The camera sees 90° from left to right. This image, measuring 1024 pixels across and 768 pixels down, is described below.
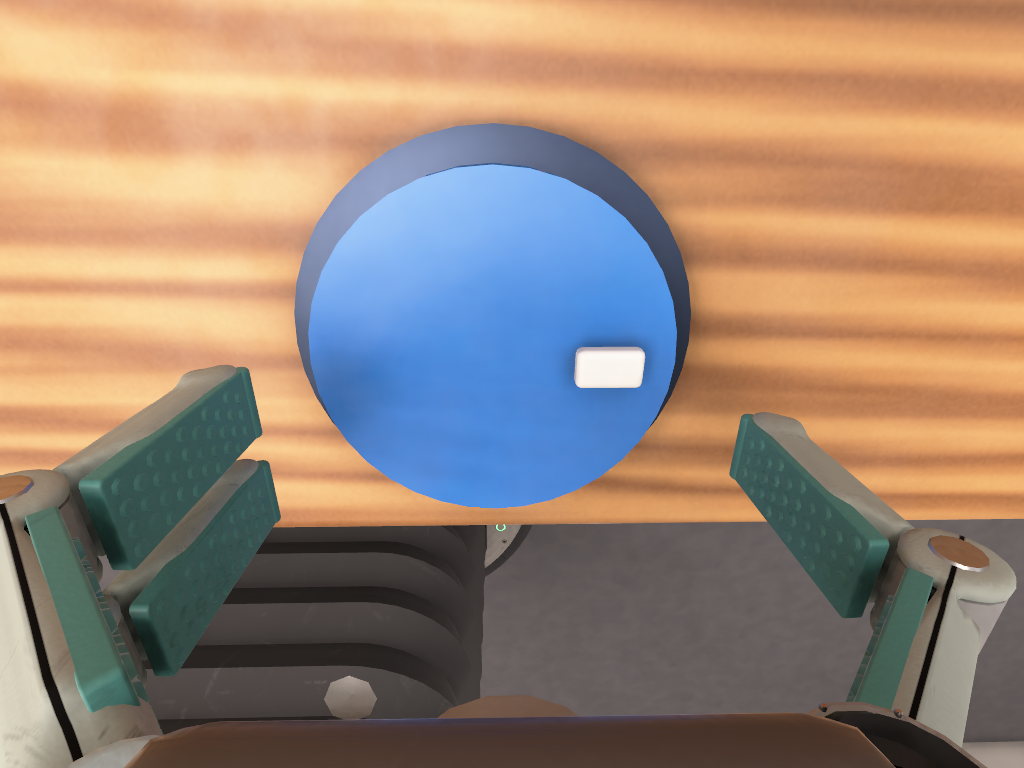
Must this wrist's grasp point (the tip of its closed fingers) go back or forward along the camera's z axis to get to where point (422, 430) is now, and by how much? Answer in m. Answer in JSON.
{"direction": "forward", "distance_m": 0.032}

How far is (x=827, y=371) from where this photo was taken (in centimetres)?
18.8

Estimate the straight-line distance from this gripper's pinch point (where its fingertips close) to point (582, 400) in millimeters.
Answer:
39

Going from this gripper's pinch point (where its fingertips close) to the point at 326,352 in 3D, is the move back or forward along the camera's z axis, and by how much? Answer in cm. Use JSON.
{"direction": "forward", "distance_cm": 2.0}

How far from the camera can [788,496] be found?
4.30 inches

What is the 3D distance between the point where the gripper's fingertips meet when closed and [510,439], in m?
0.03

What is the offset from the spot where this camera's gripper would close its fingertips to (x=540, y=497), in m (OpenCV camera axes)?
(0.012, 0.023, 0.044)

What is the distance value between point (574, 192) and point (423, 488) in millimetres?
105

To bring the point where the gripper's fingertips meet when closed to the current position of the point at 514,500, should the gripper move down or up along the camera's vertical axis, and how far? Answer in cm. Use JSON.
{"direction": "down", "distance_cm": 2.5}

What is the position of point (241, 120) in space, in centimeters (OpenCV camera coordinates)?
(-7.9, -7.7, 14.9)

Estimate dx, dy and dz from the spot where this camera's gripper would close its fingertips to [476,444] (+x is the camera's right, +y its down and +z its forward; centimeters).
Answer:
(-0.9, 0.4, 3.4)

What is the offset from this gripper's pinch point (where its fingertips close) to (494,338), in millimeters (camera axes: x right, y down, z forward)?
(-3, -29, 19)

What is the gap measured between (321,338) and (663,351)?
4.00 inches

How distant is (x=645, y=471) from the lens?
0.673 ft

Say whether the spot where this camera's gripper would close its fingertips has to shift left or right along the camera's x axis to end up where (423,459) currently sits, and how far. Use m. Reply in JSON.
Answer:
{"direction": "left", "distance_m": 0.027}

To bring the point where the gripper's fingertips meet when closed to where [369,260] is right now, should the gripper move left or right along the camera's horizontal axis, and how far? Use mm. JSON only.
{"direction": "left", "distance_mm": 37}

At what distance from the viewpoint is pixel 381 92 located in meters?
0.15

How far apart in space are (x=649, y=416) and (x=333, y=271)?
0.10m

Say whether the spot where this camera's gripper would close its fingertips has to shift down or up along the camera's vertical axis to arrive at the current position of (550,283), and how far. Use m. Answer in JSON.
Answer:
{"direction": "up", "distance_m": 0.044}

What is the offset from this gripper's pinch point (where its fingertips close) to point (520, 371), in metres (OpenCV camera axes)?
(0.005, -0.019, 0.024)
